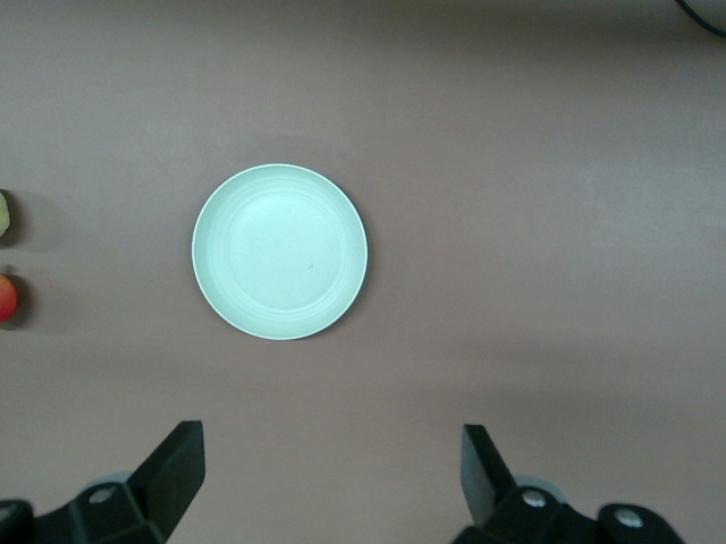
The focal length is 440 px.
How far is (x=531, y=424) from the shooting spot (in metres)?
0.595

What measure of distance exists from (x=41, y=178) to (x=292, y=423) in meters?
0.478

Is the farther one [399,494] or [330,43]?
[399,494]

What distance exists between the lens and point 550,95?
1.839 feet

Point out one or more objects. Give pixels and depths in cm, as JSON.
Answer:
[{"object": "mint plate", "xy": [280, 251], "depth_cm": 58.2}]

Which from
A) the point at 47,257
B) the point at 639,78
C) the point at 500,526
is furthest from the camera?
the point at 47,257

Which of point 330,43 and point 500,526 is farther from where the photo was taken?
point 330,43

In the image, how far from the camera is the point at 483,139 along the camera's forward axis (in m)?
0.568

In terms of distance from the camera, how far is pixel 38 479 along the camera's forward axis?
627mm

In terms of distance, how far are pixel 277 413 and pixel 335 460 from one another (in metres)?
0.105

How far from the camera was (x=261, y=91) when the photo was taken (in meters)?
0.571

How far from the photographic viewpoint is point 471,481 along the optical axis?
0.440 feet

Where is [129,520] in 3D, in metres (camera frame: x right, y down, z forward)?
(-0.053, 0.056, 0.098)

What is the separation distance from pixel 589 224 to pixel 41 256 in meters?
0.742

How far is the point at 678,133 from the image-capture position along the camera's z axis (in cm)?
56.0

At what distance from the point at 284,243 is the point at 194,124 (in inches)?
7.77

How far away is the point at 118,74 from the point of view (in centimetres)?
57.5

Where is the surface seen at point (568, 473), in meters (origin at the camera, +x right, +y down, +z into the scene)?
(0.279, 0.274, 0.597)
